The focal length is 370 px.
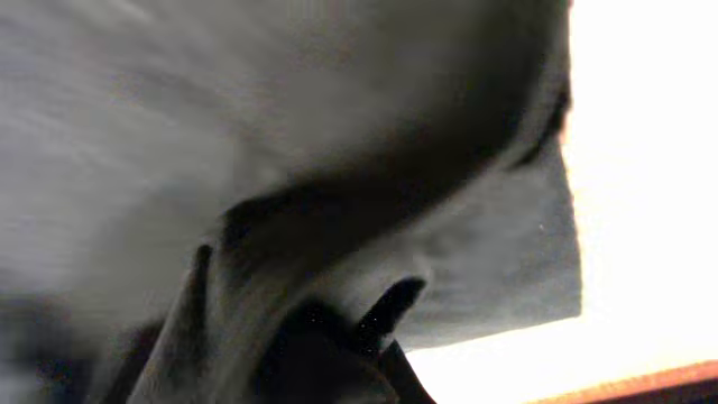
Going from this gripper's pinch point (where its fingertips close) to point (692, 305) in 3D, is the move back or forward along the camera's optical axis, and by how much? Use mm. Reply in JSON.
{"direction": "forward", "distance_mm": 27}

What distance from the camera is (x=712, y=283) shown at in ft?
0.370

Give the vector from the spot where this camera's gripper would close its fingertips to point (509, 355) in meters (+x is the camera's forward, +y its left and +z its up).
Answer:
(0.052, -0.063, -0.028)

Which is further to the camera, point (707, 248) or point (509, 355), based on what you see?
point (509, 355)

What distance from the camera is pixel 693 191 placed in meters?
0.089

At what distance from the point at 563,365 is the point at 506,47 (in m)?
0.142

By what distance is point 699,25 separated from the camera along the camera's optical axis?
0.064 meters

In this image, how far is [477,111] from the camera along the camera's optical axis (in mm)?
74

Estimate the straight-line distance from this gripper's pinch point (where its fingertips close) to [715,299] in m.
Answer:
0.121

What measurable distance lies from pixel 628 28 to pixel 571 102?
0.049 feet

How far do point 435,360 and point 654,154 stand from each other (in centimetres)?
10.8

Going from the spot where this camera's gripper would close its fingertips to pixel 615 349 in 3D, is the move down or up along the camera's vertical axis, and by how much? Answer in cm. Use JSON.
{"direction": "down", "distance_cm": 2.4}

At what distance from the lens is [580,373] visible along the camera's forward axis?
15.6 cm

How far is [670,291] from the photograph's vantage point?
117 mm

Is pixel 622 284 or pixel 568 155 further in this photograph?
pixel 622 284

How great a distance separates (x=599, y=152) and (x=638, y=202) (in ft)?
0.076

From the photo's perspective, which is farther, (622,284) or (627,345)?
(627,345)

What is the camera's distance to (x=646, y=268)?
0.109 metres

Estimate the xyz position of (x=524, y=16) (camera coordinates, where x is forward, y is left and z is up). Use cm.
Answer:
(6.2, -2.9, 3.2)

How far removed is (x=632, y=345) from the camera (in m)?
0.140

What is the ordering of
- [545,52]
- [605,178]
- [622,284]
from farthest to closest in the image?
1. [622,284]
2. [605,178]
3. [545,52]

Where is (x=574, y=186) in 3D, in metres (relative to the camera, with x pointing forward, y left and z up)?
(0.088, -0.053, 0.003)

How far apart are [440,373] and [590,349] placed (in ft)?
0.197

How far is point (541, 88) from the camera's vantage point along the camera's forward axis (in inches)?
2.78

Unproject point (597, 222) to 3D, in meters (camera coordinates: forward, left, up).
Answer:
(0.097, -0.065, -0.006)

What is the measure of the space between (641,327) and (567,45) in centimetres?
11.9

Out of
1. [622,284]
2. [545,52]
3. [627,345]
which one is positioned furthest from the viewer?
[627,345]
